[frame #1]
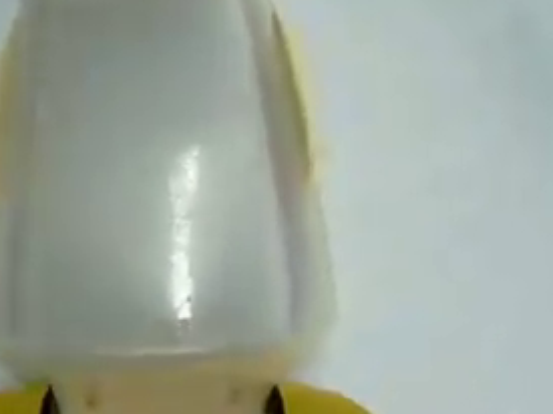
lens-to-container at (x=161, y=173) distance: 5.7 inches
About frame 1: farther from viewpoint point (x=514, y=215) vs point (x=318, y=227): point (x=514, y=215)
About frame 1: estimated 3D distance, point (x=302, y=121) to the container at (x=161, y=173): 2.4 inches
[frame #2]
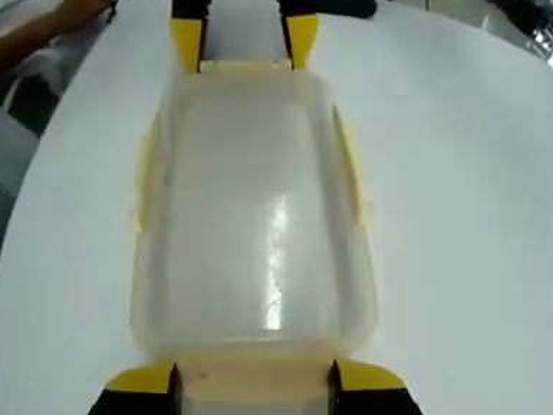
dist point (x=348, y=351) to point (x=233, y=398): 2.3 inches
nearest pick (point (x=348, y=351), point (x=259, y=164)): point (x=348, y=351)
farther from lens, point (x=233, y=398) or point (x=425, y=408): point (x=425, y=408)
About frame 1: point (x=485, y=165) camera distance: 7.4 inches
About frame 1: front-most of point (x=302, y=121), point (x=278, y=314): point (x=278, y=314)
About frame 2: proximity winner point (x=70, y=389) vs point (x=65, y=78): point (x=70, y=389)
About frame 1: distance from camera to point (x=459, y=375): 6.0 inches
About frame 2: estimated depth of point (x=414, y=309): 6.0 inches
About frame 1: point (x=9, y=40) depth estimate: 5.7 inches
